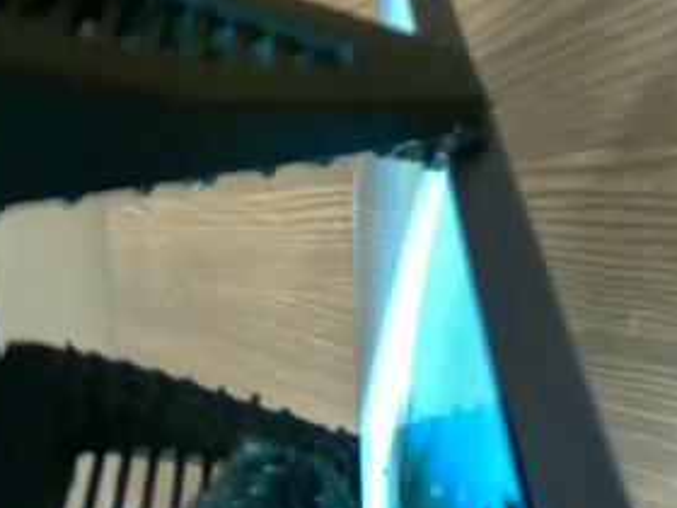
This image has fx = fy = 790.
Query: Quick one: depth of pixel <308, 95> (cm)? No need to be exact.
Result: Approx. 8 centimetres
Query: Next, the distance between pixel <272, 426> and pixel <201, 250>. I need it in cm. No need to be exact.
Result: Approx. 49 centimetres
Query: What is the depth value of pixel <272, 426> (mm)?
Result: Approx. 153 millimetres
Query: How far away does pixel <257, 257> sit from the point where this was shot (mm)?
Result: Approx. 557 millimetres
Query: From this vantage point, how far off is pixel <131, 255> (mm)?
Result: Approx. 774 millimetres
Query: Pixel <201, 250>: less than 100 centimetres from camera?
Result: Yes
